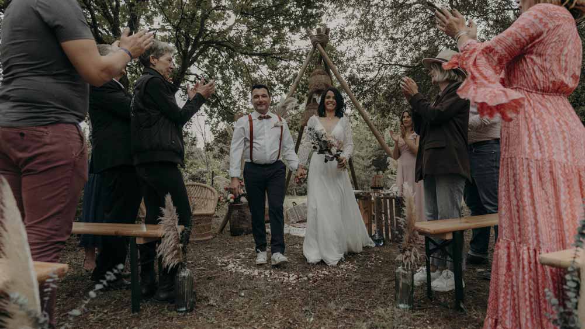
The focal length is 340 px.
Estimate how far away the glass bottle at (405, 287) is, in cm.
270.1
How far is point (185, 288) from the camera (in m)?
2.738
